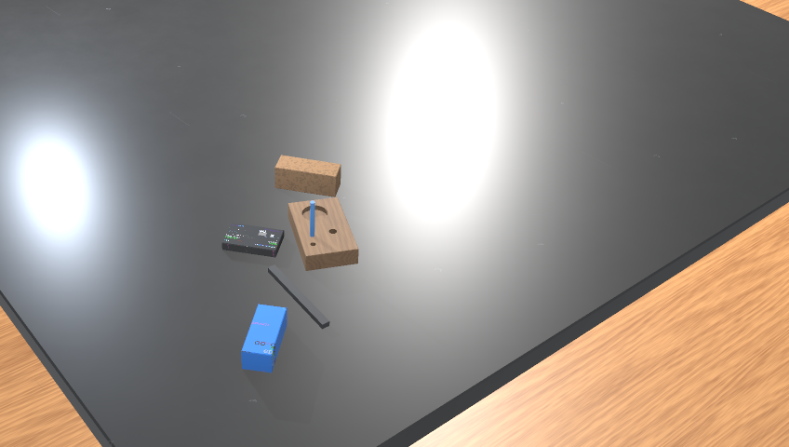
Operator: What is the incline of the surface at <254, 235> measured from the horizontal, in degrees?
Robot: 0
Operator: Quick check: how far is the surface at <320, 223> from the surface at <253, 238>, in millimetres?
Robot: 77
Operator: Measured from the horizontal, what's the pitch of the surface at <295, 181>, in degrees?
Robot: 90
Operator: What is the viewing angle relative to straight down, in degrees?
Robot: 52
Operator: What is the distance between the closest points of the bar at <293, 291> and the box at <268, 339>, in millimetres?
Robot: 27
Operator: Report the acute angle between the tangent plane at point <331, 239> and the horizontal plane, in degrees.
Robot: 0
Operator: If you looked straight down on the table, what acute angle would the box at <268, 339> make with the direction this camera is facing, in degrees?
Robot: 5
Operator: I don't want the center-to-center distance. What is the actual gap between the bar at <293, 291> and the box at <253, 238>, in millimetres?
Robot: 19
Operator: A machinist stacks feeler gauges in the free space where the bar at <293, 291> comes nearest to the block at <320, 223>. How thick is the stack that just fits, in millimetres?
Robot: 26
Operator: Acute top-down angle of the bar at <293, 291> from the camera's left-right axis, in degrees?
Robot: 53
